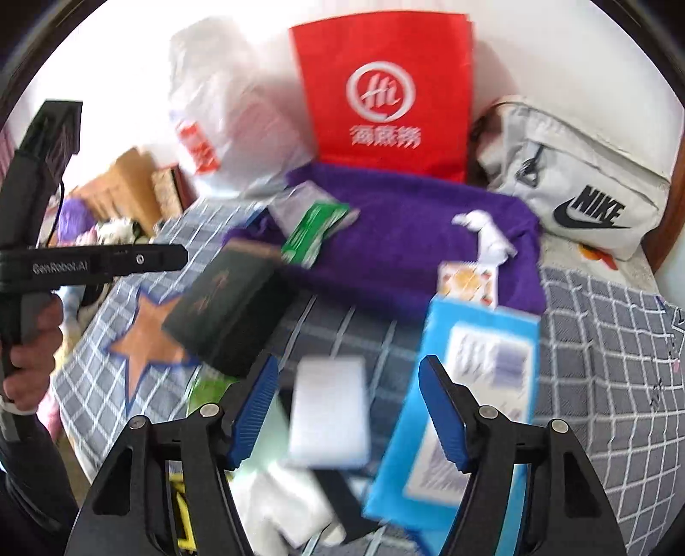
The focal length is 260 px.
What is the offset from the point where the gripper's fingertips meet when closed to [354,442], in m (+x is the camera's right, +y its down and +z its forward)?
(0.003, 0.056, 0.013)

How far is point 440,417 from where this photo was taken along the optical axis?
85 millimetres

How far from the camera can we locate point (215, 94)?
0.248m

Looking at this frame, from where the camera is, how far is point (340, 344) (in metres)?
0.235

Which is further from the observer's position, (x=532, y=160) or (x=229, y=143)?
(x=229, y=143)

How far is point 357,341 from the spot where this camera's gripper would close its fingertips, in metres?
0.107

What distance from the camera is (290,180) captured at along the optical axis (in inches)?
14.16

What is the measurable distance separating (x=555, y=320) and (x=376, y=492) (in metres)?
0.239

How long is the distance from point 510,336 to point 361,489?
0.147m

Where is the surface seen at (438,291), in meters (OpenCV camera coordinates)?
(0.089, 0.000, 0.250)

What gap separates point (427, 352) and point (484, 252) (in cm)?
16.4

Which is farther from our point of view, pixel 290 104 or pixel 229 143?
pixel 290 104

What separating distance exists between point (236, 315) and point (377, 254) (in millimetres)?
167

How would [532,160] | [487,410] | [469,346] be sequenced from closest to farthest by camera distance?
[487,410]
[469,346]
[532,160]

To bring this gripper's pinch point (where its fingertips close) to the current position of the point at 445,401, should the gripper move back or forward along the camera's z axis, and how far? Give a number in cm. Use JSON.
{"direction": "back", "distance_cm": 4.7}

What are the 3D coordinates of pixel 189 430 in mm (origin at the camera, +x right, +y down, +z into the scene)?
(-47, 41, 60)

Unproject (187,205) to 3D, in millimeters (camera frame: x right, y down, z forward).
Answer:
(-531, -282, 725)

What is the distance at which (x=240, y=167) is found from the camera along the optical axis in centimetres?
34.8

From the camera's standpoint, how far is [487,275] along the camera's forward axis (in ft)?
0.823

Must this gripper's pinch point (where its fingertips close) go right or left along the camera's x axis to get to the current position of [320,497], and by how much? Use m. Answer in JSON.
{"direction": "left", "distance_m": 0.019}

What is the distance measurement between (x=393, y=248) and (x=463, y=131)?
182 mm

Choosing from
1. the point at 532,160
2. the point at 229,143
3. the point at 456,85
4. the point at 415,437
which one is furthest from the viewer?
the point at 229,143

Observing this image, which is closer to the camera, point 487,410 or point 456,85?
point 487,410

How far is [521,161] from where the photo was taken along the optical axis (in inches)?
10.34

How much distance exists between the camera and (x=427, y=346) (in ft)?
0.543

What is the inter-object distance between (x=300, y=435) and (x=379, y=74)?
0.377m

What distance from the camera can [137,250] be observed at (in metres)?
0.121
